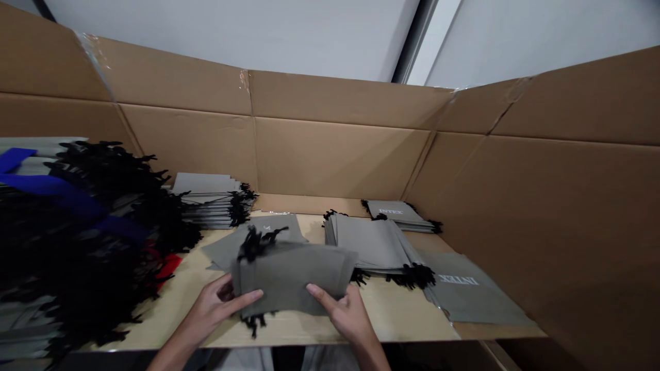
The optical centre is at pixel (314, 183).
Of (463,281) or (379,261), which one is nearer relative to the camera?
(379,261)

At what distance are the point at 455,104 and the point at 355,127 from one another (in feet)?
1.113

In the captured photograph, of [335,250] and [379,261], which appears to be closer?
[335,250]

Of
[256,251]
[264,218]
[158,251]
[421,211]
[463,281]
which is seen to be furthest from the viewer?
[421,211]

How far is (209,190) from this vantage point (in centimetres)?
57.6

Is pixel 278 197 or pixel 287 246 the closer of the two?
pixel 287 246

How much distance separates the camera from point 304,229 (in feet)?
1.832

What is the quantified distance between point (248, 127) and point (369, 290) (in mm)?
770

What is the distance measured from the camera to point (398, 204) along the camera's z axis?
73.4cm

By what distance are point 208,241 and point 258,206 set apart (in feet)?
0.768

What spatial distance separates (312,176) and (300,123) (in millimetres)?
297

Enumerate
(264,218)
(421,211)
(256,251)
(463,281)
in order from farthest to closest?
(421,211), (264,218), (463,281), (256,251)

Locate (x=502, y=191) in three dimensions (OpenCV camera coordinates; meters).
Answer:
(0.497, 0.027, 0.429)

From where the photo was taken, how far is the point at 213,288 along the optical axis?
28.5 cm

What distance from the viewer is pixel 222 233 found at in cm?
50.1

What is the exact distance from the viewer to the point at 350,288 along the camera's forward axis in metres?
0.299

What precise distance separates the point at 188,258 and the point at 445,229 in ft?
2.594

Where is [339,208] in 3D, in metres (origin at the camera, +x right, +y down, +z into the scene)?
(0.108, 0.142, 0.715)

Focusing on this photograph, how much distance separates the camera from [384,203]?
73.8 centimetres

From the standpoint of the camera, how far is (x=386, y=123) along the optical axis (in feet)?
2.068

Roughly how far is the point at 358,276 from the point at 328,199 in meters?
0.461

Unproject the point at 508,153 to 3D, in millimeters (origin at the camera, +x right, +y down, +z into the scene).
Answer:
(508, -105, 426)

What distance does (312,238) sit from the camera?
0.520m
